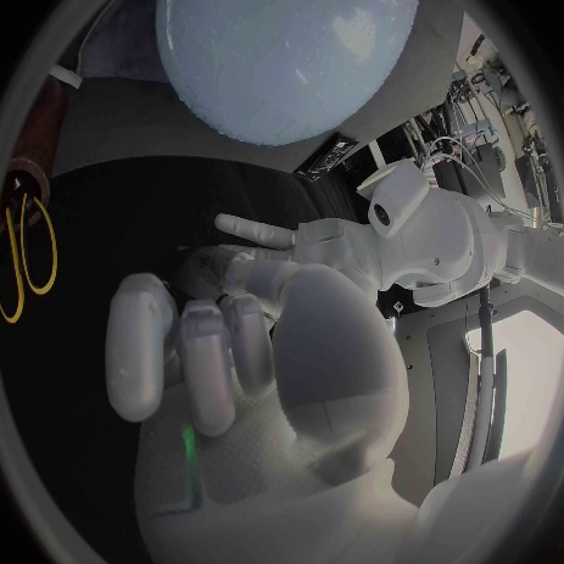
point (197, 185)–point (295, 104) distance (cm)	67.5
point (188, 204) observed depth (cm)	54.8
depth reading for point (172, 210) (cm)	49.5
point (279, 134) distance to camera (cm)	9.8
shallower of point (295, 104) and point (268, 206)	point (295, 104)
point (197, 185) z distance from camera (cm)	58.7
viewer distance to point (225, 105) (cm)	7.1
